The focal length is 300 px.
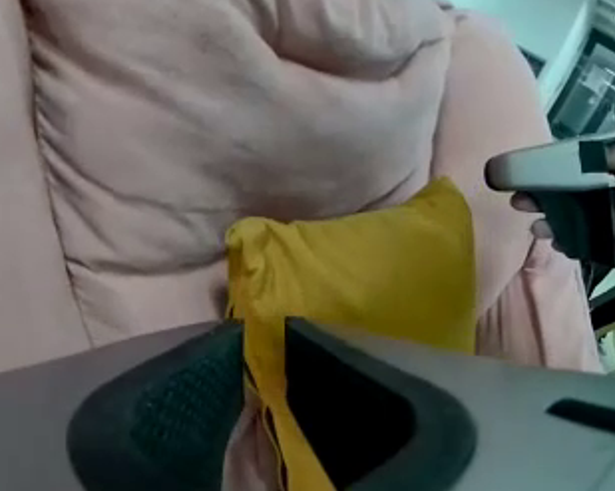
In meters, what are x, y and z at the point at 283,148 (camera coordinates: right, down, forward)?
(-0.013, -0.053, 0.160)

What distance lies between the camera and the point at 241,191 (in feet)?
0.528

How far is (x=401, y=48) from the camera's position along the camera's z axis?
0.623ft

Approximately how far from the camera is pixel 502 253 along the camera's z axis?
338 millimetres

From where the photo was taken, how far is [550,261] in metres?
0.335

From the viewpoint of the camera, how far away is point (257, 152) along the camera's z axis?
150 millimetres

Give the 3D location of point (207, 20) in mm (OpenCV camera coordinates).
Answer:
(-41, -93, 98)

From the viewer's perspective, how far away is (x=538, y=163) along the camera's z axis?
169 millimetres

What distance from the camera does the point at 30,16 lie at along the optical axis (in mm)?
66

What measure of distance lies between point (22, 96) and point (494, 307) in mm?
472

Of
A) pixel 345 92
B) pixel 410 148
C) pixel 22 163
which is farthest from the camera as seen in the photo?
pixel 410 148

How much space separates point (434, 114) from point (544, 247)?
0.714 ft

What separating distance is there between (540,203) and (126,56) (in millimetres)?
268

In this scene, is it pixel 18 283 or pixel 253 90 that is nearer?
pixel 18 283

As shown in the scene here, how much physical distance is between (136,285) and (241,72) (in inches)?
4.98

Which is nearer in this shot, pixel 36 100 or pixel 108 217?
pixel 36 100

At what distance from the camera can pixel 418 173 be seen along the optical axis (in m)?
0.301

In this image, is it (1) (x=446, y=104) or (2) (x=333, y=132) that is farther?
(1) (x=446, y=104)

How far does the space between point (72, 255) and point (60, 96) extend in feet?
0.250

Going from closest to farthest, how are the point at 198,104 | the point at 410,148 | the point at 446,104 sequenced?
the point at 198,104 < the point at 410,148 < the point at 446,104

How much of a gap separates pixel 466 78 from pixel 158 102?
0.337 m

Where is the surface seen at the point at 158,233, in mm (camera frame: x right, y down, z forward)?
(-76, -4, 144)

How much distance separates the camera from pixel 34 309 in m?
0.092
